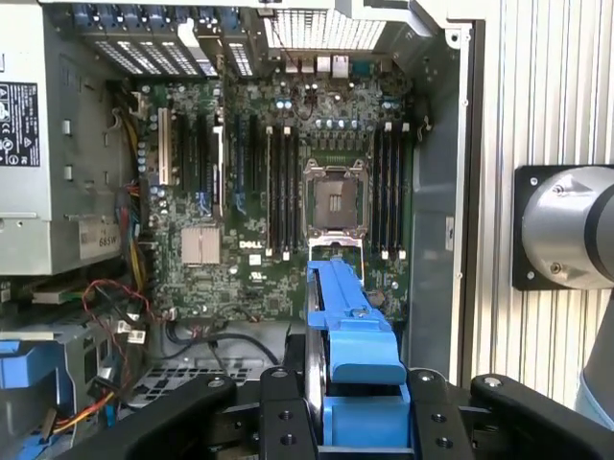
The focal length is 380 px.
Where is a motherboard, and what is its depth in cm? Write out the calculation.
Position in the image: (271, 174)
Endpoints: (144, 194), (411, 191)
Apparent size = √((411 - 144)² + (194 - 191)²) = 267 px
Real size ≈ 32.0 cm
Distance = focal length × real size / apparent size = 380 × 32.0 / 267 = 45.5 cm
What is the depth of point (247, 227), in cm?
46.1
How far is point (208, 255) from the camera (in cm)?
45.6
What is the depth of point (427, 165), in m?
0.426
